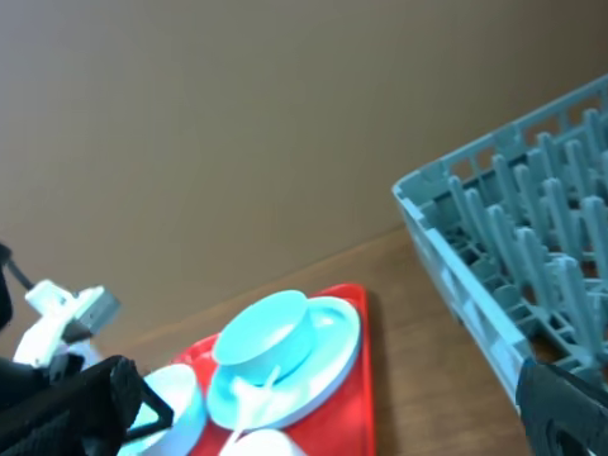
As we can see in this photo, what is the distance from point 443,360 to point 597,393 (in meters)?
0.30

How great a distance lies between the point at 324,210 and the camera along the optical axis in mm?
628

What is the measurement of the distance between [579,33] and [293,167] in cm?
40.4

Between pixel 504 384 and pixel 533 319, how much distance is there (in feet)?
0.24

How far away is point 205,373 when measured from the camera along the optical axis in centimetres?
54.0

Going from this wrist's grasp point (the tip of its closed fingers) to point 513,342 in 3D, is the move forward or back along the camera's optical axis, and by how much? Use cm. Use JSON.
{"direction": "forward", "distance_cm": 10.6}

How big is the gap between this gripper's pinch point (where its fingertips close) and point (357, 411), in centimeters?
28.6

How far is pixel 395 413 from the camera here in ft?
1.09

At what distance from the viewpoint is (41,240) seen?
0.72m

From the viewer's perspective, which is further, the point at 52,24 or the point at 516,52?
the point at 52,24

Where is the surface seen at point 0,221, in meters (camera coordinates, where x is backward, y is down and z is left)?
(-0.716, -0.012, 0.508)

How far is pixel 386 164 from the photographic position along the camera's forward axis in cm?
58.4

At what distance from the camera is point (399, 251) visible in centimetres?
55.9

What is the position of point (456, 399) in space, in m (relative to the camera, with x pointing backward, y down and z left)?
(-0.312, 0.133, -0.119)

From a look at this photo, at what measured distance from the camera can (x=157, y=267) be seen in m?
0.71

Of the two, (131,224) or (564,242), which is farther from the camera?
(131,224)

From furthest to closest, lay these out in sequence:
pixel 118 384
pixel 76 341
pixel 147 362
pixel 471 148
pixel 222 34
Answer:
1. pixel 147 362
2. pixel 222 34
3. pixel 471 148
4. pixel 76 341
5. pixel 118 384

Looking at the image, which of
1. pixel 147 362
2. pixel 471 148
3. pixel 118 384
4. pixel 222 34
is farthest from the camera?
pixel 147 362

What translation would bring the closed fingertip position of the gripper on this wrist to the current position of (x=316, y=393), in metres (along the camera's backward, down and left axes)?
(-0.275, 0.114, -0.006)

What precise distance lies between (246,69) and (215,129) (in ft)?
0.32

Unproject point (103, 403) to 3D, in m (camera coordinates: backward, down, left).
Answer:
(-0.085, 0.035, 0.040)

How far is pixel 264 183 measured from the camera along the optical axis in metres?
0.62

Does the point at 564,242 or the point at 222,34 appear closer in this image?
the point at 564,242

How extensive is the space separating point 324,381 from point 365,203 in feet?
0.97

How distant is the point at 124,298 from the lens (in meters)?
0.75

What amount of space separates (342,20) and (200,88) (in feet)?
0.70

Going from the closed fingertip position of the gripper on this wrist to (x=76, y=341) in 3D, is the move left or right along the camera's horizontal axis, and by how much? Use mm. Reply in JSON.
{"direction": "left", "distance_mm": 193}
